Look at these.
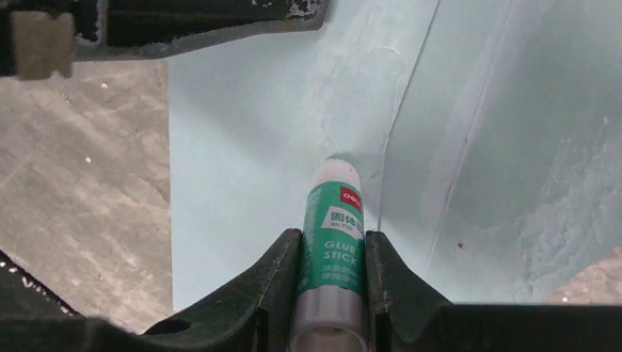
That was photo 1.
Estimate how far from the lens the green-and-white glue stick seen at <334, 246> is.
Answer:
12.9 cm
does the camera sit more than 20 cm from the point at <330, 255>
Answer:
nope
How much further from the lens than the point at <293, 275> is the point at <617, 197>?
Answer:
3.6 cm
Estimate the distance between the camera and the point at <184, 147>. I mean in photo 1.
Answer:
18.7 cm
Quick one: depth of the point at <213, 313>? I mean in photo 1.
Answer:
8.1 cm
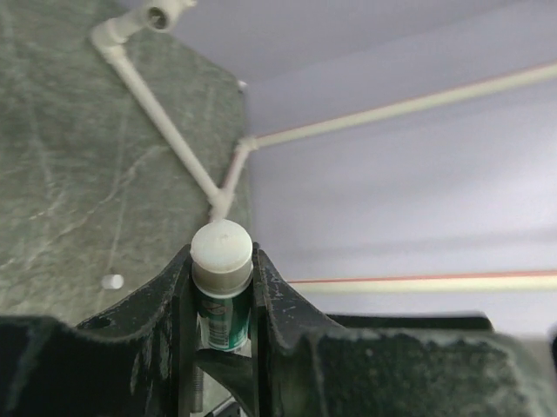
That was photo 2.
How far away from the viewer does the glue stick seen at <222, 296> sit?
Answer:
11.6 cm
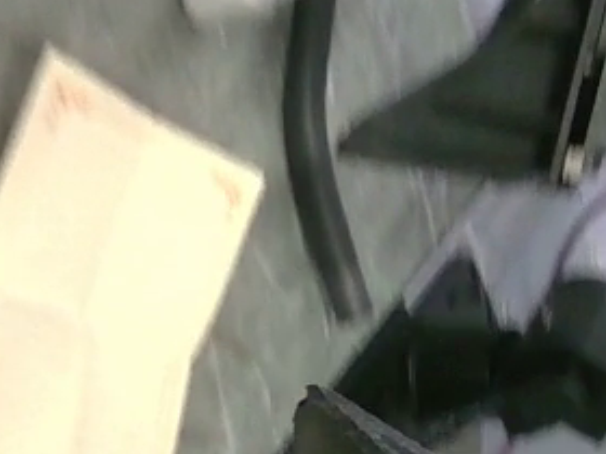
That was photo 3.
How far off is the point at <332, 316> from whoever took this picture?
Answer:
58.9 cm
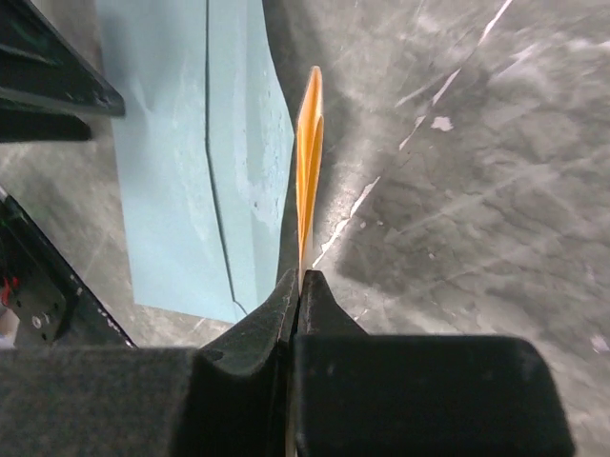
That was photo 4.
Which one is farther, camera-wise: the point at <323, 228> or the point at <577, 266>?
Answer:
the point at <323, 228>
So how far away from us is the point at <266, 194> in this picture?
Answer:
23.1 cm
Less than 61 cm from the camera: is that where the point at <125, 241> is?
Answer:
yep
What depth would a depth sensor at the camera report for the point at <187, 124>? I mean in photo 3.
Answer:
50.7 cm
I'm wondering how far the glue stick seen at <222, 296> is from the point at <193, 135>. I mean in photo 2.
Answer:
65.1 cm
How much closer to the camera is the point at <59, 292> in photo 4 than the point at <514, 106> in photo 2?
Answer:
40.4 cm
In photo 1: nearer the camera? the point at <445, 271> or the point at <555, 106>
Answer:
the point at <555, 106>
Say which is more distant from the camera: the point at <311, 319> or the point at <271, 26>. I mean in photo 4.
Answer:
the point at <271, 26>
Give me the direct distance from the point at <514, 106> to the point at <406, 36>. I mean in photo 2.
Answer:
25.4 cm
